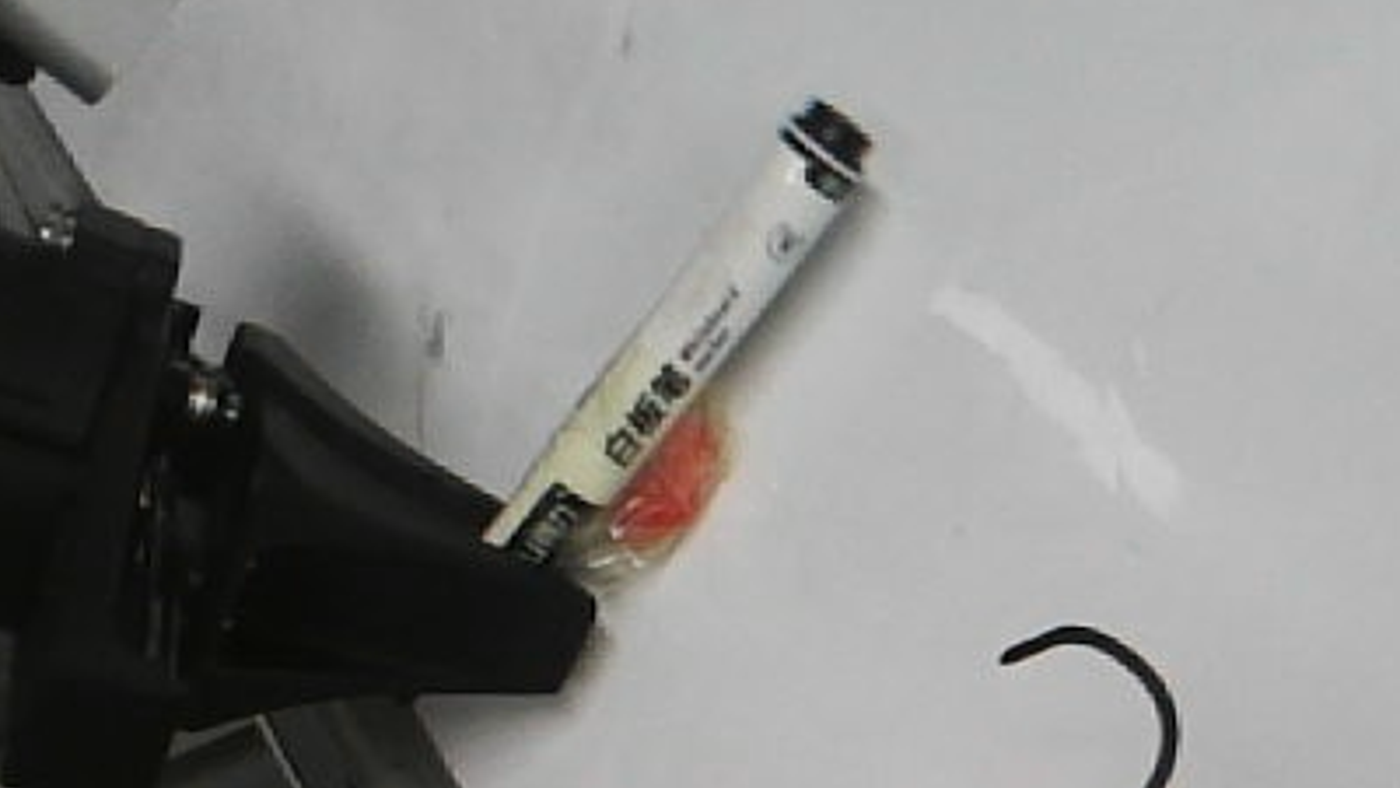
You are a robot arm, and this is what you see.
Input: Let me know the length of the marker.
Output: 95 millimeters
